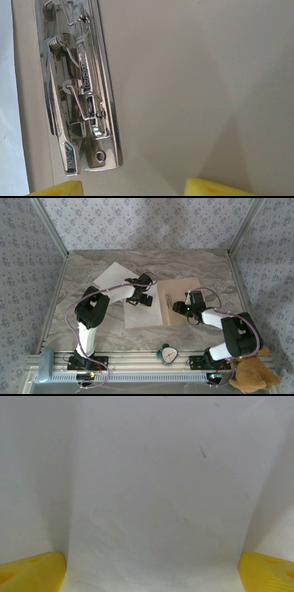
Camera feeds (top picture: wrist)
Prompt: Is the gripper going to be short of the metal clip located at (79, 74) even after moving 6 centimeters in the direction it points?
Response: No.

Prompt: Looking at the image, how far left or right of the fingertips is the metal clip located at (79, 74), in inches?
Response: left 1

